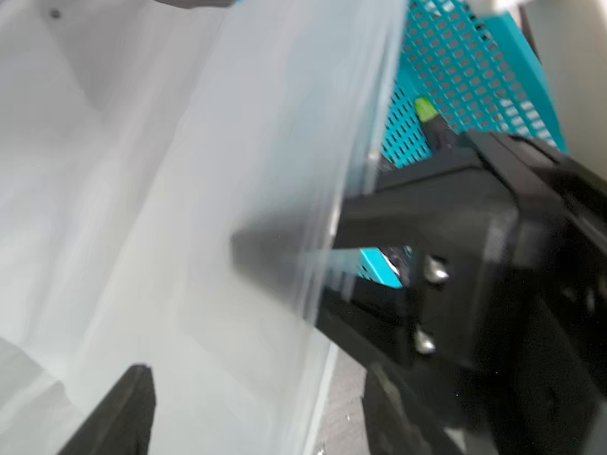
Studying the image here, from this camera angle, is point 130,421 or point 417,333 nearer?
point 130,421

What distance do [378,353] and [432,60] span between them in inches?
13.99

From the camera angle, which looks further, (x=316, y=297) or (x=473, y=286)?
(x=316, y=297)

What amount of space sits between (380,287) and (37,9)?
304 mm

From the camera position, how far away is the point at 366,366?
0.120 metres

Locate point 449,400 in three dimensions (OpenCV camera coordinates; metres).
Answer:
(0.038, 0.043, 0.114)

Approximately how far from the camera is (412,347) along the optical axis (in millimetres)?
117

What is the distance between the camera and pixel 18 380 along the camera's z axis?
0.229m

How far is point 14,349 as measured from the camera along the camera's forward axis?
8.98 inches

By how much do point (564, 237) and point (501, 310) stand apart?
21mm

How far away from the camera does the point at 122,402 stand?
0.078m

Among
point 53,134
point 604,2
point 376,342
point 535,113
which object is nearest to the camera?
point 604,2

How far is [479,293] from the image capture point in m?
0.100

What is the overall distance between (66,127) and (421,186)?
25.4cm

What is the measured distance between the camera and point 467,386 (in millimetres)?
112

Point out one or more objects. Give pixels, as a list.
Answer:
- bag [172, 202]

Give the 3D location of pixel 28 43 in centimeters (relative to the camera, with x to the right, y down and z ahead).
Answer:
(-20.4, -12.7, 23.5)

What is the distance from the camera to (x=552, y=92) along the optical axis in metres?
0.111
